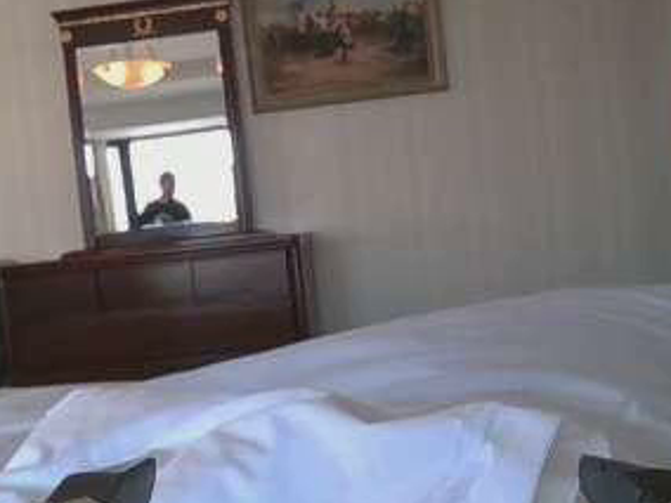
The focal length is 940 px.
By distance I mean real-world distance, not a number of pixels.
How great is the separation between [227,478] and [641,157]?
11.347ft

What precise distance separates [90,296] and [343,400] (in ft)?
9.720

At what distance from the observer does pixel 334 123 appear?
3783mm

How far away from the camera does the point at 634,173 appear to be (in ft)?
12.184

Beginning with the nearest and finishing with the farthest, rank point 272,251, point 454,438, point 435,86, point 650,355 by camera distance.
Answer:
point 454,438 < point 650,355 < point 272,251 < point 435,86

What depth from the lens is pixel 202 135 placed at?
377.7 centimetres

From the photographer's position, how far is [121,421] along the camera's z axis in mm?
639

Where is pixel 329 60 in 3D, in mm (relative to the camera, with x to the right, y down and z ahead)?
(-27, -770, 3764)

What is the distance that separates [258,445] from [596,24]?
3479 millimetres

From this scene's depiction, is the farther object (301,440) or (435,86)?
(435,86)

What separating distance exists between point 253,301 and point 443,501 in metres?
2.890

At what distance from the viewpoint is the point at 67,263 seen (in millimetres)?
3388

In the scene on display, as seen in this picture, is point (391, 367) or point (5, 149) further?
point (5, 149)

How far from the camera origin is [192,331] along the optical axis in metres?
3.370

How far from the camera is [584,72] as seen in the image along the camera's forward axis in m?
3.713

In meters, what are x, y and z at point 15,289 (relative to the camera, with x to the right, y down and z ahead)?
(-1.182, 0.140, 3.405)

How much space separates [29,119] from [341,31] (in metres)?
1.342

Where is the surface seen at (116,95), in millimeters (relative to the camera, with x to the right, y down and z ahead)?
(-893, -635, 3785)

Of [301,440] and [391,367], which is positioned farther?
[391,367]

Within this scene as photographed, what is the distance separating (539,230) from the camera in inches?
147.46

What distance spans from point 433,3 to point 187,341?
164.8 centimetres

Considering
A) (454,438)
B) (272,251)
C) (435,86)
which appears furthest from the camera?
(435,86)

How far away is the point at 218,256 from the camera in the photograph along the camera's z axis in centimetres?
335.2
